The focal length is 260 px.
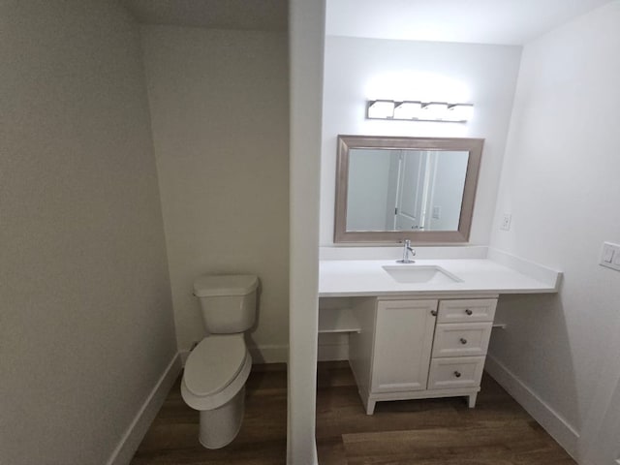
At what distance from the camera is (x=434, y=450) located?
4.74 feet

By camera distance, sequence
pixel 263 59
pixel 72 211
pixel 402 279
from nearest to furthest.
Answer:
1. pixel 72 211
2. pixel 263 59
3. pixel 402 279

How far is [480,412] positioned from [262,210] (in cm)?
193

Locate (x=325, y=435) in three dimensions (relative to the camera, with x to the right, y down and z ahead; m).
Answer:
(0.09, 1.19, 1.52)

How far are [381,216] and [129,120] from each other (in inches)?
64.8

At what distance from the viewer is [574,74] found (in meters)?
1.39

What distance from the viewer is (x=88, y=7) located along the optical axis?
1126mm

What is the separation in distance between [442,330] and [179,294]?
1.76m

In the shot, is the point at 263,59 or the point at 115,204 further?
the point at 263,59

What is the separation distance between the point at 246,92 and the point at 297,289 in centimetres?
130

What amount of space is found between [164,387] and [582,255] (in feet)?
8.55

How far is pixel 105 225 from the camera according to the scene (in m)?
1.23

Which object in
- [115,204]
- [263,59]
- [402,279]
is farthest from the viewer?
[402,279]

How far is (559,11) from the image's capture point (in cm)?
134

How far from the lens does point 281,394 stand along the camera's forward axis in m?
1.79

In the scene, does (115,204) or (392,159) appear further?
(392,159)

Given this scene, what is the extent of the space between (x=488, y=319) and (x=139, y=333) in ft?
6.67

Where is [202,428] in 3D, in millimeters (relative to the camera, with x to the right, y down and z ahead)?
(-587, 1075, 1427)

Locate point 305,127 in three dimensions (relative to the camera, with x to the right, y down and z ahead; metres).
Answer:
(-0.01, -0.34, 0.84)

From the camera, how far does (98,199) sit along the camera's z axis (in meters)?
1.18

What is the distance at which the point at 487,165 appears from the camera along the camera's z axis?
1.89 metres

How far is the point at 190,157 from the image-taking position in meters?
1.67

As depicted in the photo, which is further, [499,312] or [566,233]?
[499,312]
